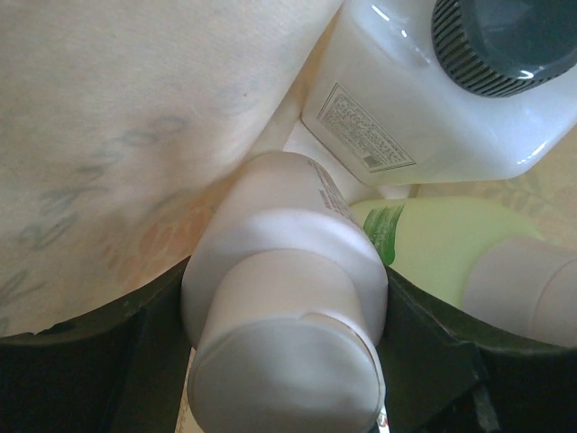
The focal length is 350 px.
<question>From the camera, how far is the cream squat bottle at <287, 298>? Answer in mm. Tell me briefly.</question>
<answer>It's roughly 79 millimetres from the lens.</answer>
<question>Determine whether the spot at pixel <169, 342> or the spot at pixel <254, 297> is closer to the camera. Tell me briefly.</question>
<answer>The spot at pixel <254, 297> is nearer the lens.</answer>
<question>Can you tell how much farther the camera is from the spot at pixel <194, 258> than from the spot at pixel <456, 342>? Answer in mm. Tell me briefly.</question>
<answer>Roughly 35 millimetres farther from the camera.</answer>
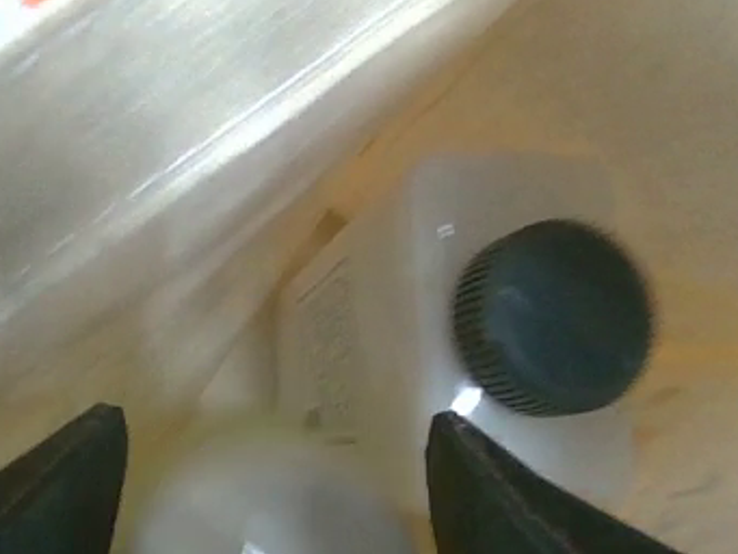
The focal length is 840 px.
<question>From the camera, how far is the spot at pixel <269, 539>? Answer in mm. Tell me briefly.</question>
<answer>It's roughly 118 millimetres from the lens.</answer>
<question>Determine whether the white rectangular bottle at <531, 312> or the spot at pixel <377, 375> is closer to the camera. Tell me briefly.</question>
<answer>The white rectangular bottle at <531, 312> is nearer the lens.</answer>
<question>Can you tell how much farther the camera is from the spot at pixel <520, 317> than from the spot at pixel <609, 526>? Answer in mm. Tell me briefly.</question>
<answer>Roughly 57 millimetres farther from the camera.</answer>
